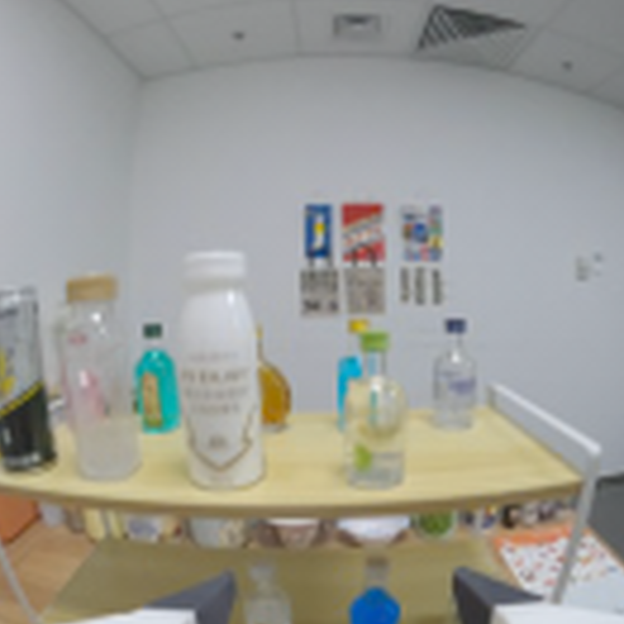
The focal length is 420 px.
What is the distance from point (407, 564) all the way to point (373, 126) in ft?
6.858

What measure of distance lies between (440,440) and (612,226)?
2.458 meters

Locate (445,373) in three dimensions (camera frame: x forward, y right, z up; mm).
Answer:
(346, 116, -52)

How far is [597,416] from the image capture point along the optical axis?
6.651 feet

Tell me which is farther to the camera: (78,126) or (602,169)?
(602,169)

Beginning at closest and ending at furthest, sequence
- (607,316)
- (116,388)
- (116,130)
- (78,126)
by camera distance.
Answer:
1. (116,388)
2. (78,126)
3. (116,130)
4. (607,316)

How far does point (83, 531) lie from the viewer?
0.679 m

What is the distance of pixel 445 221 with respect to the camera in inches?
80.08

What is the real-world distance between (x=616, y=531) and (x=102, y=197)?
314.8 centimetres

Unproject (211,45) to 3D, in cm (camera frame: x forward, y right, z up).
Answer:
(182.5, -54.0, 145.3)

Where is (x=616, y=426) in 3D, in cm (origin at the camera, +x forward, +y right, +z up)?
(202.4, 191.2, -64.0)

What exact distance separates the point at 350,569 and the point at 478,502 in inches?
9.35

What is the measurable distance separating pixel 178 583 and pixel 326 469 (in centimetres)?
24.5

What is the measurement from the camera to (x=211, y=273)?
246mm

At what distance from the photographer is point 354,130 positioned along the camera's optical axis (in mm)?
2039

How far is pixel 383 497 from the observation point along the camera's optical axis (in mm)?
227

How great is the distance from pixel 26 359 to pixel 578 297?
2.455m

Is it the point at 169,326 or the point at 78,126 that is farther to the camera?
the point at 169,326

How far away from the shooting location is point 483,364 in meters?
2.047

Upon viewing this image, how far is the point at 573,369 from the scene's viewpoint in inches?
79.75

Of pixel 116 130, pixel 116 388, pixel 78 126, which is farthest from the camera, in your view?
pixel 116 130

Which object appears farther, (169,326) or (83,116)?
(169,326)

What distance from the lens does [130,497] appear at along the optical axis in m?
0.231
